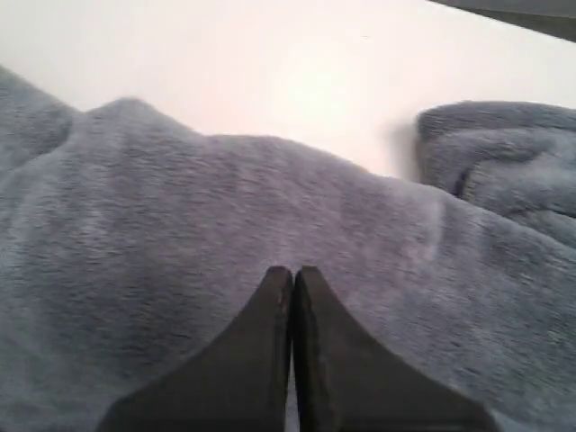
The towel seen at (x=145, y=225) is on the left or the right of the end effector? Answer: Pretty sure it's left.
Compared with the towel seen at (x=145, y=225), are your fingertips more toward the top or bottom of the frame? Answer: The fingertips are closer to the bottom edge than the towel seen at (x=145, y=225).
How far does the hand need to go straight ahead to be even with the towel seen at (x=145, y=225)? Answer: Roughly 6.6 centimetres.
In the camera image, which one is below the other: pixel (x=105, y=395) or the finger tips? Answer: In the camera image, pixel (x=105, y=395) is below the finger tips.
